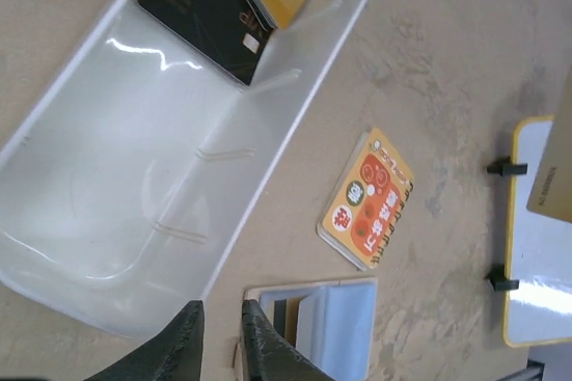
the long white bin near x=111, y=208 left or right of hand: left
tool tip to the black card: 19.3 centimeters
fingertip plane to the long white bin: 9.4 centimeters
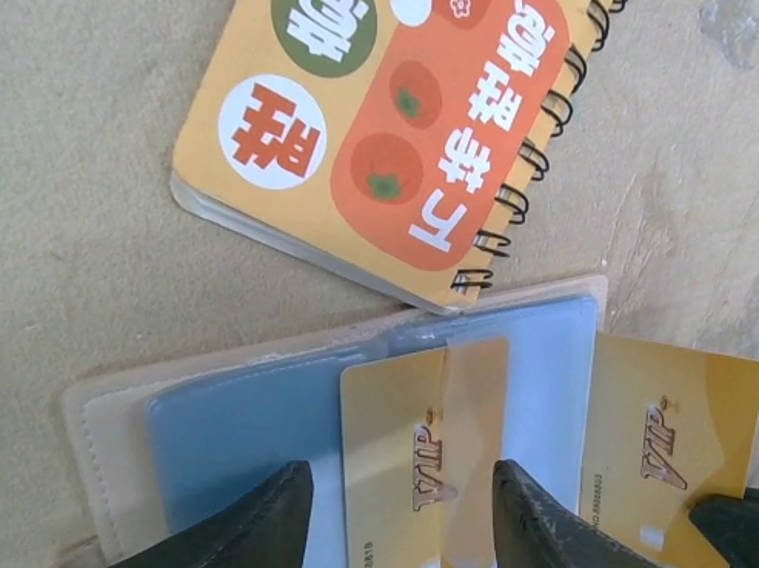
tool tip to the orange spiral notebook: 7.9 centimeters
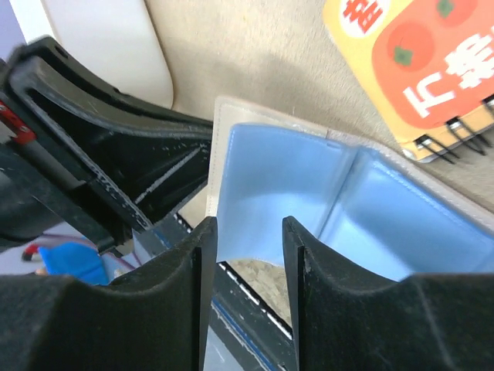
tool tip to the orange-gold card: 9.8 centimeters
